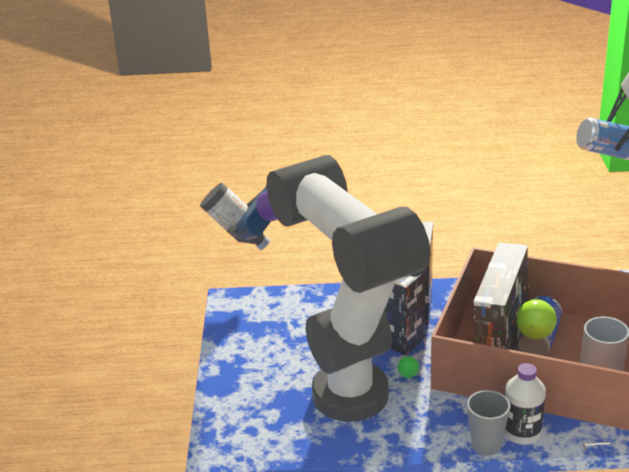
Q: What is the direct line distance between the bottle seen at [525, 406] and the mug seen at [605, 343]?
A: 0.21 meters
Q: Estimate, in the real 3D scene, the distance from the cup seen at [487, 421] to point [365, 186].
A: 2.40 meters
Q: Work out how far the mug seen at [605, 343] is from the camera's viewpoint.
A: 1.84 meters
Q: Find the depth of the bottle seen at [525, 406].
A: 1.75 meters
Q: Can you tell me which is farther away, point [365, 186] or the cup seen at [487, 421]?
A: point [365, 186]
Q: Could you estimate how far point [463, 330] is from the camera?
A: 2.06 meters
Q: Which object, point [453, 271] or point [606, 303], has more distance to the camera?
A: point [453, 271]
